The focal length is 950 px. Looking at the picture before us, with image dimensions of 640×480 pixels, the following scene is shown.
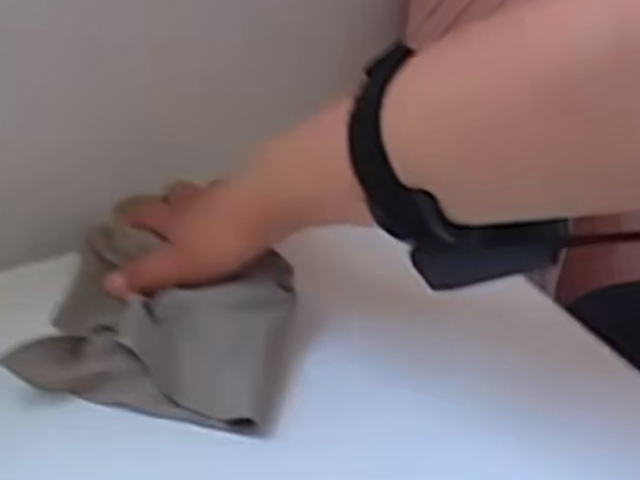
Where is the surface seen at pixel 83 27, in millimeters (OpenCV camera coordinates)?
(-181, -162, 725)

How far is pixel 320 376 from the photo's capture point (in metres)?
0.521

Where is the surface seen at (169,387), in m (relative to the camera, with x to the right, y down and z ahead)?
(-0.072, 0.070, 0.452)

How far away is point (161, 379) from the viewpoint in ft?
1.489

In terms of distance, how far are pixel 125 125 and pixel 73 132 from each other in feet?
0.143

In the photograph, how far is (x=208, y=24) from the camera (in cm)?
73.9

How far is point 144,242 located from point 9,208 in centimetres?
36.3

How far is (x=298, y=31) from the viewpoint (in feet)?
2.518

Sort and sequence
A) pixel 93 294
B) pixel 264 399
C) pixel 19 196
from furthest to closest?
pixel 19 196 → pixel 93 294 → pixel 264 399

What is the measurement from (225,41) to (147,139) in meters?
0.119

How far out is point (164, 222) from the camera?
52.4 centimetres

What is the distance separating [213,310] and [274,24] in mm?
348

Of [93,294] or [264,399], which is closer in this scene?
[264,399]

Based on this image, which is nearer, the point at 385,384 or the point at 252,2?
the point at 385,384

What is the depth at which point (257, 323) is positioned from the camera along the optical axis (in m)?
0.469

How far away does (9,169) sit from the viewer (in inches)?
31.83

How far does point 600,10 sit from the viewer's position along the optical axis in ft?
1.031

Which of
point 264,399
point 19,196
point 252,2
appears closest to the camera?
point 264,399

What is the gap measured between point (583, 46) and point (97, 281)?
11.64 inches

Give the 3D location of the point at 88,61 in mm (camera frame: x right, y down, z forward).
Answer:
(-183, -141, 751)

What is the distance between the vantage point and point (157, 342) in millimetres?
465

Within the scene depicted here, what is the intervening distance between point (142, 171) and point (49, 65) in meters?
0.130
